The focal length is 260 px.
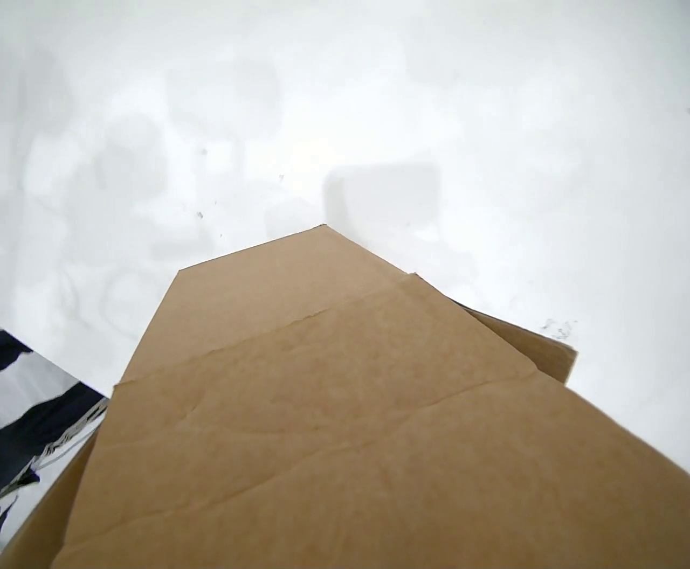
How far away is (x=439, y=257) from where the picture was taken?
17.7 centimetres

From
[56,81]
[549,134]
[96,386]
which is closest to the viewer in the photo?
[549,134]

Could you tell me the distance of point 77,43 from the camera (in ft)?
0.508

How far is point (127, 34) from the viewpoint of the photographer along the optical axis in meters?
0.151

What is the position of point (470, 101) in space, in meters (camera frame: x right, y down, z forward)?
(0.090, -0.111, 0.144)

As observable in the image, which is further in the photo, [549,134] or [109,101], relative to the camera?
[109,101]

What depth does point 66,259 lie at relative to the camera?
0.209 meters

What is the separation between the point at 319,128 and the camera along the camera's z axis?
15.9 cm

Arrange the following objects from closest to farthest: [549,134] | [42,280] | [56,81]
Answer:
[549,134]
[56,81]
[42,280]

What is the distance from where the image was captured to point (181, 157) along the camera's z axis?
0.174 meters

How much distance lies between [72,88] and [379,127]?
20.9 centimetres

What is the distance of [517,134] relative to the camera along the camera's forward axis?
5.75 inches

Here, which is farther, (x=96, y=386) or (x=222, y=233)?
(x=96, y=386)

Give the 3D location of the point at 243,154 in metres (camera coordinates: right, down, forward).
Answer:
(-0.052, -0.087, 0.169)

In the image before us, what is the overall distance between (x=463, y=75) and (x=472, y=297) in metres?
0.143

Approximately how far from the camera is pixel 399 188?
0.543ft

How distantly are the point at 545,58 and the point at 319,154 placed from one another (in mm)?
148

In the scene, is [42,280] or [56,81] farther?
[42,280]

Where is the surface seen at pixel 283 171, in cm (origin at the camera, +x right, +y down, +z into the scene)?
(-2.6, -7.6, 17.0)

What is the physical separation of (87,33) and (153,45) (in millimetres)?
50

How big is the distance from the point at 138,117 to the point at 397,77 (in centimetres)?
16.9

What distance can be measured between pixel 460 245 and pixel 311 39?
0.518 feet

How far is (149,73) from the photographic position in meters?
0.158
